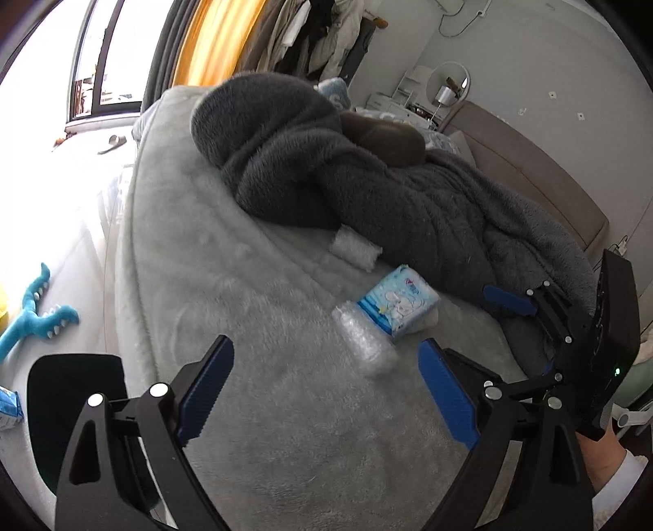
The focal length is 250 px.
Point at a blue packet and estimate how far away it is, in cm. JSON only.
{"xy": [402, 297], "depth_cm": 24.1}
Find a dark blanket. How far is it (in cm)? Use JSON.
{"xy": [277, 144], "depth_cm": 24.3}
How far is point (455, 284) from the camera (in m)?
0.35
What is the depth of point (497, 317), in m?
0.38
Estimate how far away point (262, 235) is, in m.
0.27
